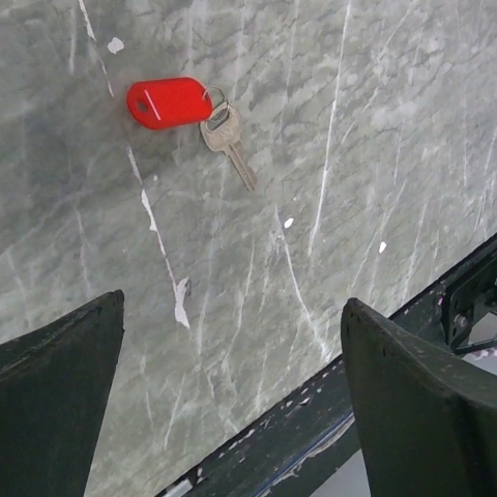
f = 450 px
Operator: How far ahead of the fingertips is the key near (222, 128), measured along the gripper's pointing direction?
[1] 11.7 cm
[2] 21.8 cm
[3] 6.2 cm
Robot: 1
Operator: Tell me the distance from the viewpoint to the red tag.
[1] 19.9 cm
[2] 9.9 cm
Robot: 1
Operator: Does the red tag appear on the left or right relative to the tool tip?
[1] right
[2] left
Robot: 2
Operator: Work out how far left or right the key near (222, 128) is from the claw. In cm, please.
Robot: left 0.9 cm
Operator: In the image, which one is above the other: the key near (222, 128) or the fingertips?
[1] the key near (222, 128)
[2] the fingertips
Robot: 1
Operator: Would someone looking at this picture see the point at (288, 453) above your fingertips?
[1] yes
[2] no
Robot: 2
